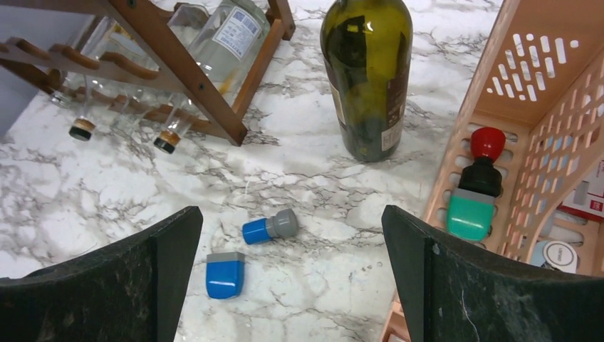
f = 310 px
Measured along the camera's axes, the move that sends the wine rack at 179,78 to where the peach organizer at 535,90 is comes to 36.5 cm right, 1.5 cm down and 0.8 cm back.
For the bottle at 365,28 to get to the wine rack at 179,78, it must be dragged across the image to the left.
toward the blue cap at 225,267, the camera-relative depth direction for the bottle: farther
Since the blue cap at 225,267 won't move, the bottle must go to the left in the image to meet it.
